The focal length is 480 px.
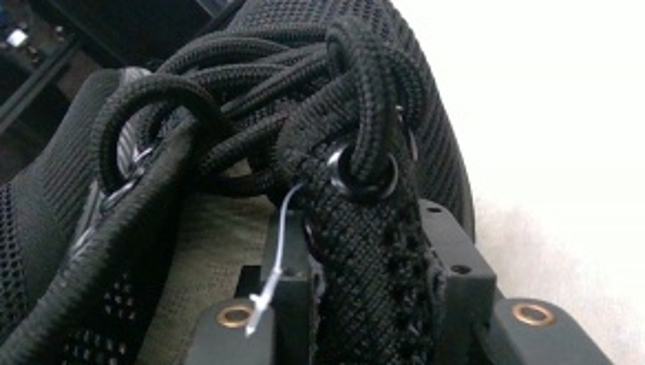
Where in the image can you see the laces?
[290,89]

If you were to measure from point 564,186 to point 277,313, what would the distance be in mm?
398

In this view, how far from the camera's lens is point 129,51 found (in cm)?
145.6

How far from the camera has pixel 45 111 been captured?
1.350 metres

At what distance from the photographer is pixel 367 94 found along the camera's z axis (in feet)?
0.268

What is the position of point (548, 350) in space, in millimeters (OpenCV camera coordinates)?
(31, 23, 65)

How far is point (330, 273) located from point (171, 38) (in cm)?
150.2

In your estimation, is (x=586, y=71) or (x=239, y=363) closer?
(x=239, y=363)

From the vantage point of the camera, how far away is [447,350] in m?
0.081

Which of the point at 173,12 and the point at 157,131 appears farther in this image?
the point at 173,12

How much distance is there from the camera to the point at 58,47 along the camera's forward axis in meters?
1.366

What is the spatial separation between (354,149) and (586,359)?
1.85 inches

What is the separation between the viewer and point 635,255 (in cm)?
33.4

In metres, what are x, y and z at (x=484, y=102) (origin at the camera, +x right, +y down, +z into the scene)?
(0.183, -0.089, 0.550)

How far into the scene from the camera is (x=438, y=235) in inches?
3.61

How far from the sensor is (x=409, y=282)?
3.18 inches

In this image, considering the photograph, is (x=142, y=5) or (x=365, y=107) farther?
(x=142, y=5)

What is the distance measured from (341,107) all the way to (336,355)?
0.141ft
